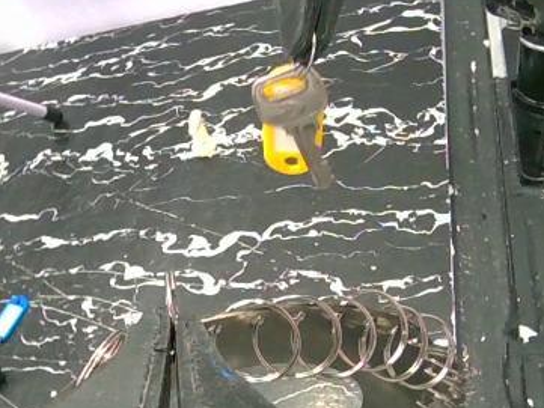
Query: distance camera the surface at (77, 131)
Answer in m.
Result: roughly 0.670 metres
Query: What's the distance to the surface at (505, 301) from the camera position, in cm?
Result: roughly 41.6 centimetres
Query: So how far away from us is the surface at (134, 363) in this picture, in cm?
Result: roughly 10.0 centimetres
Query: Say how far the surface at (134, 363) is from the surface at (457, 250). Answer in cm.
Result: roughly 38.4 centimetres
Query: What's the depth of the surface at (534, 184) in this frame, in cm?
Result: roughly 47.5 centimetres
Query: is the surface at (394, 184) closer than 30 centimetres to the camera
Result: nope
